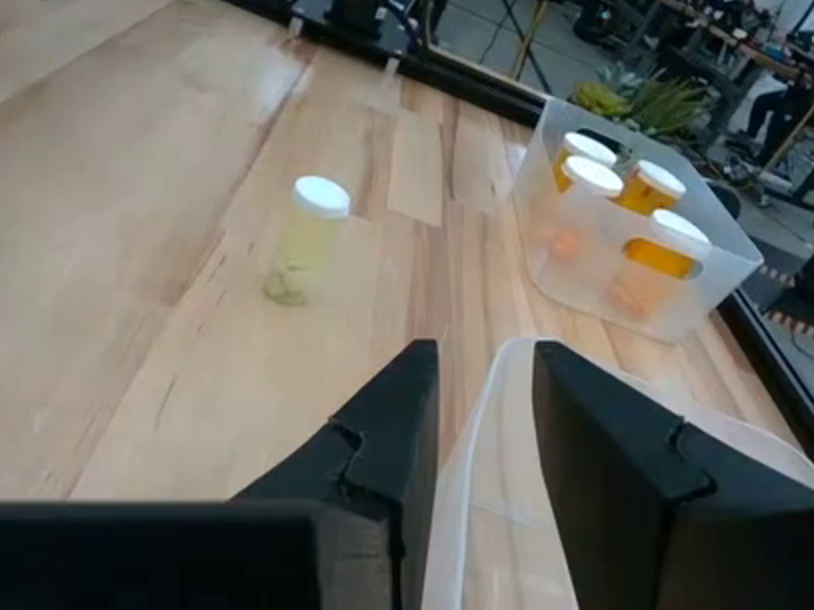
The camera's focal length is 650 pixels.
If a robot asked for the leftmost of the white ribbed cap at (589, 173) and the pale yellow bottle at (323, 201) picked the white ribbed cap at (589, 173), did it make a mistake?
Yes.

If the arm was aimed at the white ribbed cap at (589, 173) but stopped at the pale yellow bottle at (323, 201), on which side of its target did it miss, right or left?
Left.

